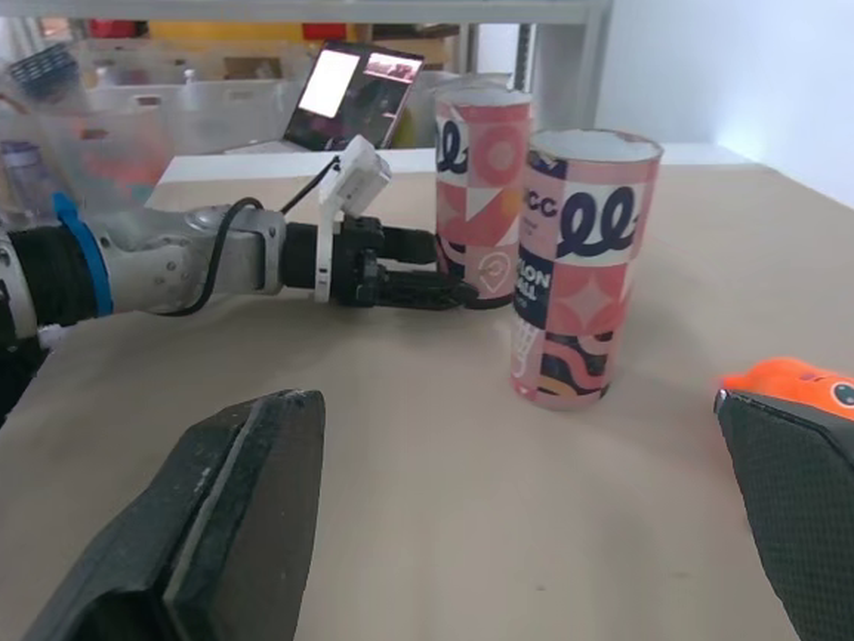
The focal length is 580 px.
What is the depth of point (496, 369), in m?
0.39
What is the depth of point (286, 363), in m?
0.39
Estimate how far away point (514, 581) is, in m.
0.25
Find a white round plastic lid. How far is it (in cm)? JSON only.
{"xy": [622, 145], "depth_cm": 29.8}
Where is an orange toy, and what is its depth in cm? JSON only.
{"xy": [786, 379], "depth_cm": 31.8}
